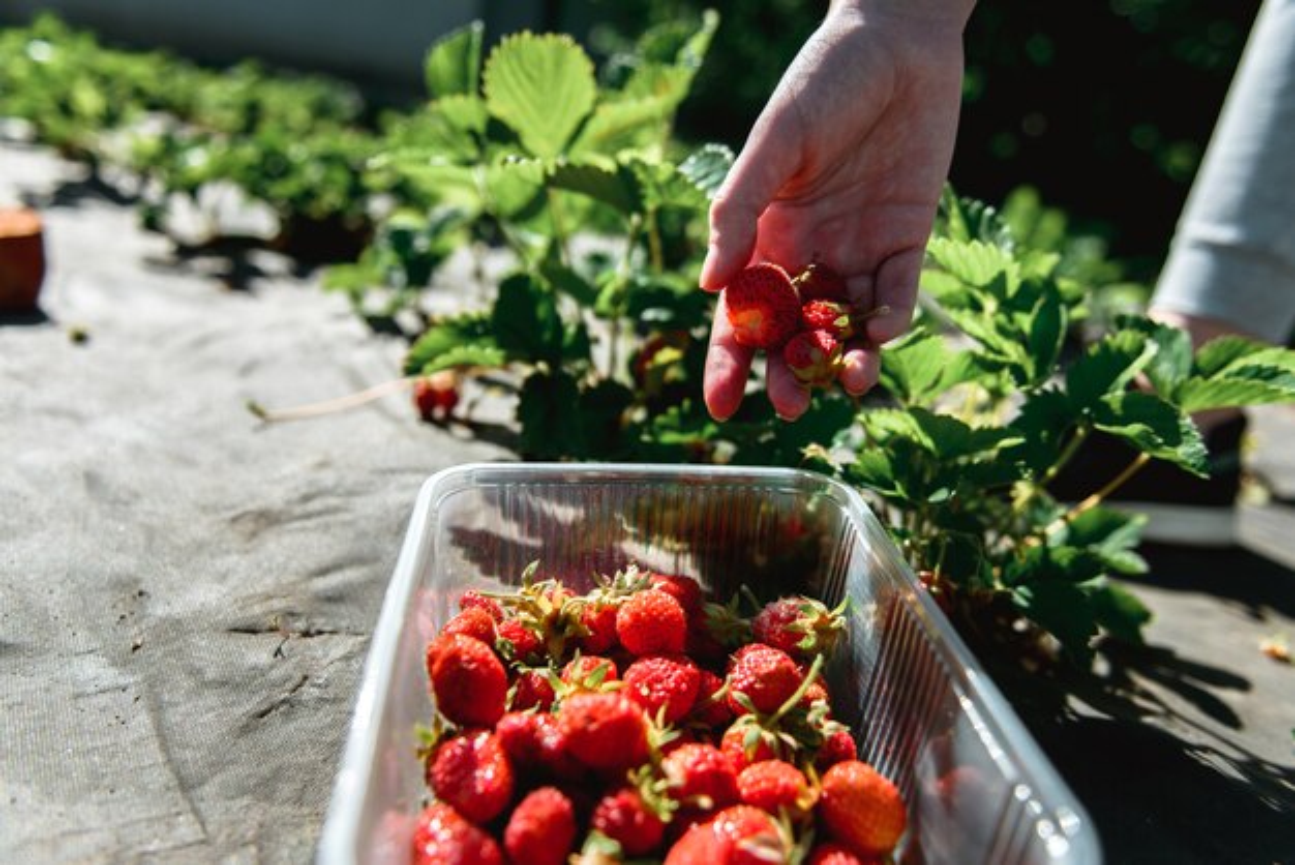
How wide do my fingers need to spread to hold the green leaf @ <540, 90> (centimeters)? About 5.4cm.
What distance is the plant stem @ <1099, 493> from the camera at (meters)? About 0.586m.
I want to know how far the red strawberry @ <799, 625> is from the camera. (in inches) About 17.8in.
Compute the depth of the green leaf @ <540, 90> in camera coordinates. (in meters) About 0.594m.
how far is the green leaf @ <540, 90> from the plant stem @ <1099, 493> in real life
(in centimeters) About 29.3cm.
